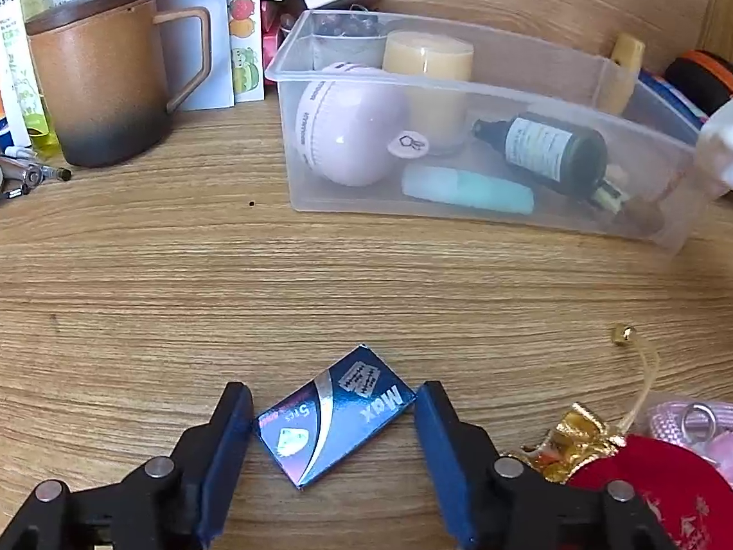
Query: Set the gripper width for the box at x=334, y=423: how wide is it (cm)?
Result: 3 centimeters
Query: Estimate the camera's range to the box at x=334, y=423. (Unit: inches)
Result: 5 inches
